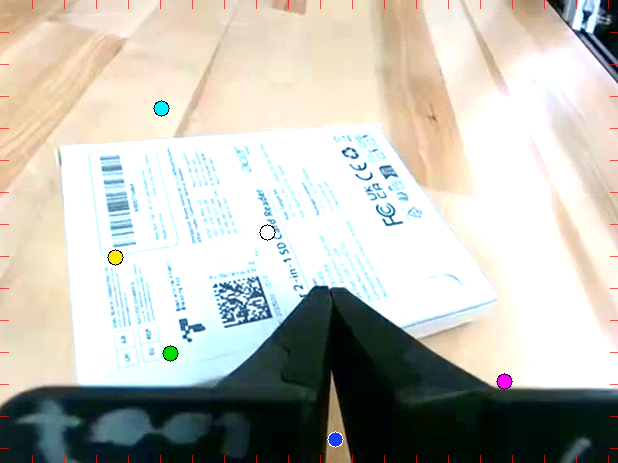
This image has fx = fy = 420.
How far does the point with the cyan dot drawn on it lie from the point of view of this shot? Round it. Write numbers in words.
six inches
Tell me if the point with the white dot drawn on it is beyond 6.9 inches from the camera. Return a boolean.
false
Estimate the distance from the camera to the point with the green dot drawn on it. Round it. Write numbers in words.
four inches
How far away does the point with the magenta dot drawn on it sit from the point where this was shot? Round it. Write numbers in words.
four inches
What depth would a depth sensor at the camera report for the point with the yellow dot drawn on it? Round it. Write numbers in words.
four inches
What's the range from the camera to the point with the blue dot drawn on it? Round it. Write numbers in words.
four inches
